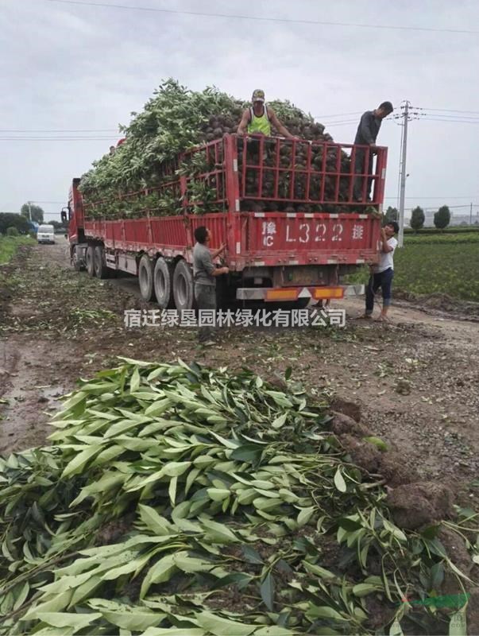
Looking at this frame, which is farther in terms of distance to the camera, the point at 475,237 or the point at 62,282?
the point at 475,237

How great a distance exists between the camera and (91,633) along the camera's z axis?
1.90 meters

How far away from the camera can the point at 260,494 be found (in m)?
2.57

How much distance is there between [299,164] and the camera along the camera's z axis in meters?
7.46

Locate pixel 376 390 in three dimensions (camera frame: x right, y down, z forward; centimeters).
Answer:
(147, 78, 546)

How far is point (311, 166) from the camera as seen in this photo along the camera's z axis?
7.53 metres

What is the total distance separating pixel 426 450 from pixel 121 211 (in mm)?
9628

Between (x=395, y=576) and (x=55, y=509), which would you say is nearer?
(x=395, y=576)

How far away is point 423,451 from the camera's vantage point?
4.04 m

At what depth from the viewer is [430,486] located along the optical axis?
2.69 m

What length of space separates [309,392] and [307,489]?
2.60 m

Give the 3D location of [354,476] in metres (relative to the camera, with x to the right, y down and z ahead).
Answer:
(0.63, 0.86, 2.76)

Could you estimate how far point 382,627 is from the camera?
6.52 feet

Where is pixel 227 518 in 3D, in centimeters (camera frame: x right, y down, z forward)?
(-6, 100, 253)

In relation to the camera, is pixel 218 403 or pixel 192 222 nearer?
pixel 218 403

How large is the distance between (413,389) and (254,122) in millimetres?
4671

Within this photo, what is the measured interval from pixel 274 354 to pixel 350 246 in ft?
7.89

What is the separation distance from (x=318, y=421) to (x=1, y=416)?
3.22 m

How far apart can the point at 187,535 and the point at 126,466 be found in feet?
1.90

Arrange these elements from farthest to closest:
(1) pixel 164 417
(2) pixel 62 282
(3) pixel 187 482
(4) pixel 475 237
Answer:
(4) pixel 475 237 > (2) pixel 62 282 > (1) pixel 164 417 > (3) pixel 187 482

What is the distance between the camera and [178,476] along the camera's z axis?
2.66 meters

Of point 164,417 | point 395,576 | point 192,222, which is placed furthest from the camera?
point 192,222

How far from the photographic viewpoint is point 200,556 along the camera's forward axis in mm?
2223
